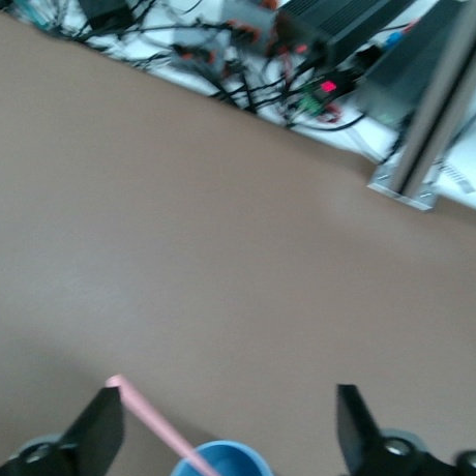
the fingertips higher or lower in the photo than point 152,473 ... higher
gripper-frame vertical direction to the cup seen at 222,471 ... down
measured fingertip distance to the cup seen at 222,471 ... 0.23 m
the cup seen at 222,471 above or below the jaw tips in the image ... below
